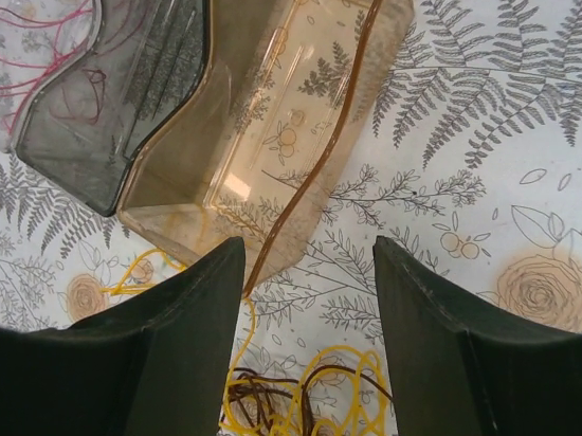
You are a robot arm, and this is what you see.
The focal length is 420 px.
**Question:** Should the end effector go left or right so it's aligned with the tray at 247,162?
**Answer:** left

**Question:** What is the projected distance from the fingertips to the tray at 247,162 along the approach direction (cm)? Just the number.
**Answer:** 9.3

